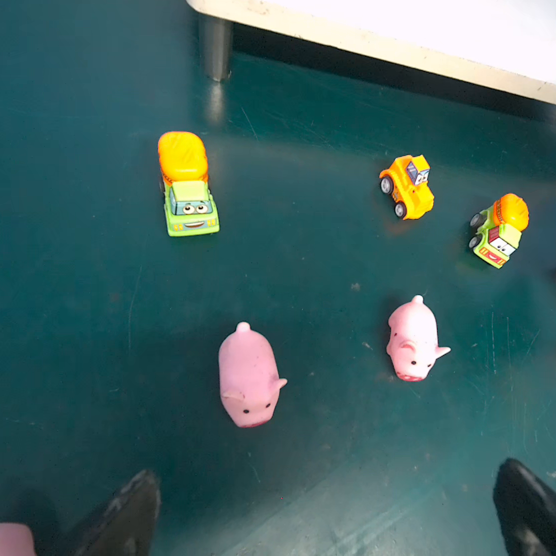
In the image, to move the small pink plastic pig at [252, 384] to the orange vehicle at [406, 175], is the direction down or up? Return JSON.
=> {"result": "up"}
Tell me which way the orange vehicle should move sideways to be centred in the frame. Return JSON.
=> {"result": "left"}
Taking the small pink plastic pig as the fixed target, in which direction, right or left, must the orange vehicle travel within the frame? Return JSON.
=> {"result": "left"}
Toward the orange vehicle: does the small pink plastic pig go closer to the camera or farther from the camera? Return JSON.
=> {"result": "farther"}
